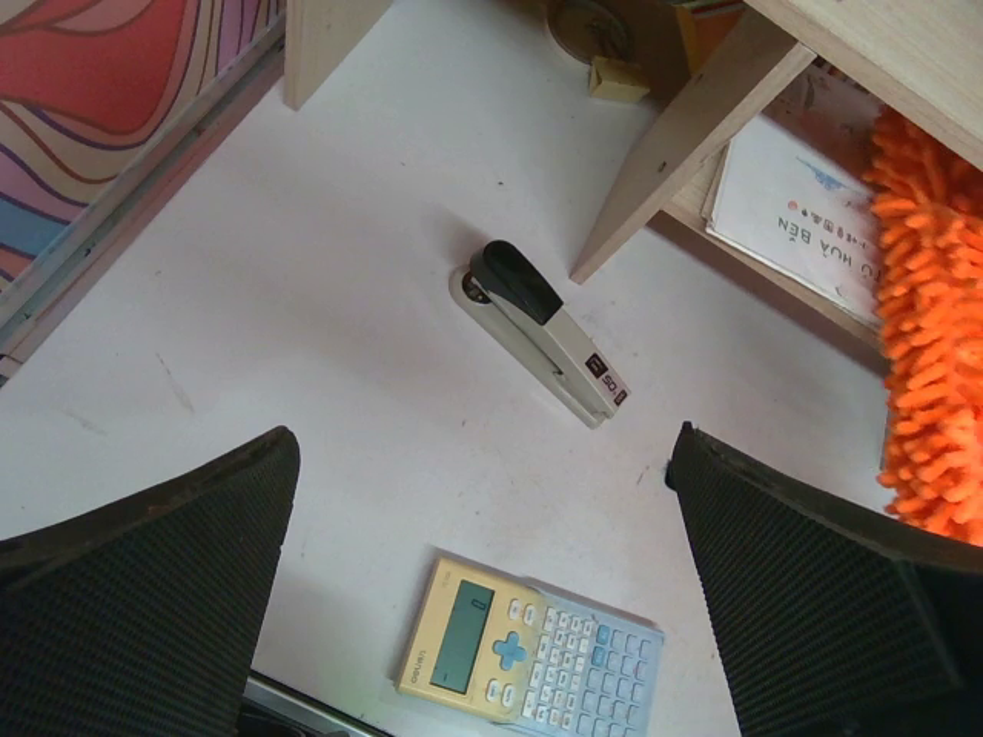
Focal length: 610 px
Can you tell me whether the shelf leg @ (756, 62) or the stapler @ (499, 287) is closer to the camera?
Of the shelf leg @ (756, 62) and the stapler @ (499, 287), nearest the camera position is the shelf leg.

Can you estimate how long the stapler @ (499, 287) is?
The span of the stapler @ (499, 287) along its longest direction is 14.2 cm.

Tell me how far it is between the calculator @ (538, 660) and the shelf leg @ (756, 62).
The segment joining the calculator @ (538, 660) and the shelf leg @ (756, 62) has a length of 35.8 cm.

